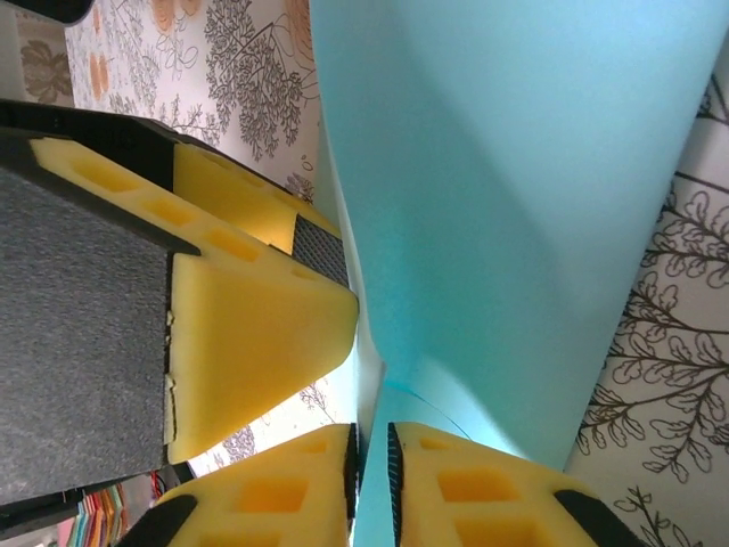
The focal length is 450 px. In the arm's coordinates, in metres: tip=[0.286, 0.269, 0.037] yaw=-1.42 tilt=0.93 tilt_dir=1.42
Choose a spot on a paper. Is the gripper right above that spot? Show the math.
Paper: pixel (513, 171)
Spot straight below the gripper: (454, 405)
Gap right in the image ≈ 0.014 m
Gap up in the image ≈ 0.054 m
Image right, in the arm's axes = (cos(yaw), sin(yaw)) = (cos(-1.42), sin(-1.42)) = (0.150, -0.989)
Image up, in the arm's axes = (-sin(yaw), cos(yaw)) = (0.989, 0.150)
Move = gap right × image right + gap up × image up = 0.014 × (0.150, -0.989) + 0.054 × (0.989, 0.150) = (0.056, -0.006) m
Target = tip + move = (0.286, 0.269) + (0.056, -0.006) = (0.342, 0.263) m
Distance to move = √(0.056² + (-0.006)²) = 0.056 m
Lined up (within 0.02 m)? 0.056 ≥ 0.02, so no
